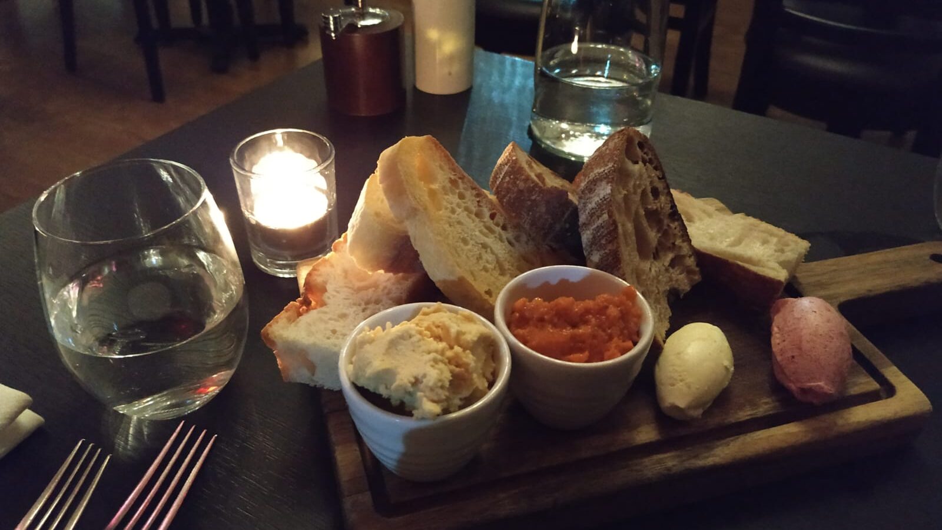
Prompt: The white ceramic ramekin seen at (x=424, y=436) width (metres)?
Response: 0.061 metres.

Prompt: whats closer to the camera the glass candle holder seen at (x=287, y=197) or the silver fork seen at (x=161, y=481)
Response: The silver fork.

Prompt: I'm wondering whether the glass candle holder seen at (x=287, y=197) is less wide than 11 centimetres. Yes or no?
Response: Yes.

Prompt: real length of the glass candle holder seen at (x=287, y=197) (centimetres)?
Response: 7.5 centimetres.

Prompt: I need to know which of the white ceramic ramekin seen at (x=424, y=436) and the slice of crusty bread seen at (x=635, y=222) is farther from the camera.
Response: The slice of crusty bread.

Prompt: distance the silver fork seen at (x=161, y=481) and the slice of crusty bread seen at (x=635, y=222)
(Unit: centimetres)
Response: 23.3 centimetres.

